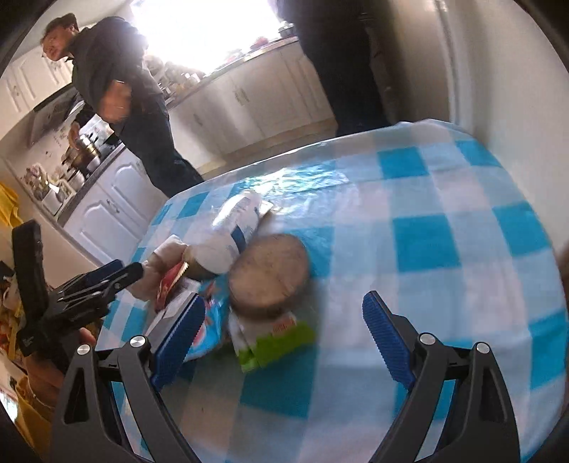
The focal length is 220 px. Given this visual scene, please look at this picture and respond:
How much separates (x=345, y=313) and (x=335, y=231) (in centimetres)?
7.8

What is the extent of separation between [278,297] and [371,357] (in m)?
0.076

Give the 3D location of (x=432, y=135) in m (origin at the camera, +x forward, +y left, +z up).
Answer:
(0.215, -0.190, 0.130)

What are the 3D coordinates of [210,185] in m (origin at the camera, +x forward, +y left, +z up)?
(0.370, 0.135, 0.090)

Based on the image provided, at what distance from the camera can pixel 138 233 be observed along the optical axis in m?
1.323

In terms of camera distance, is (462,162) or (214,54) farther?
(214,54)

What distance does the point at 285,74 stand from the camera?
118.7 centimetres

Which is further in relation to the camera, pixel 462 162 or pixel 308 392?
pixel 462 162

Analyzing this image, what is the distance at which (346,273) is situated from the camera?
0.545ft

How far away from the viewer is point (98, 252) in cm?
99.2

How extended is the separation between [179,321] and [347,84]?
127.7 centimetres

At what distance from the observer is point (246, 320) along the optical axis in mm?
144

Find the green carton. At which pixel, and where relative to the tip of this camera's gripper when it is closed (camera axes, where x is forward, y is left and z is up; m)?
(281,338), offset (0.005, 0.004, -0.031)

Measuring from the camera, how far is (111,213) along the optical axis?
111.3 centimetres

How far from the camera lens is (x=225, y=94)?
132.3 cm

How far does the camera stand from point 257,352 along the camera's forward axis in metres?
0.128

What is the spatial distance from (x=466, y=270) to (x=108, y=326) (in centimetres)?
46.7

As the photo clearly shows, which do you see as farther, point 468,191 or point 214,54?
point 214,54
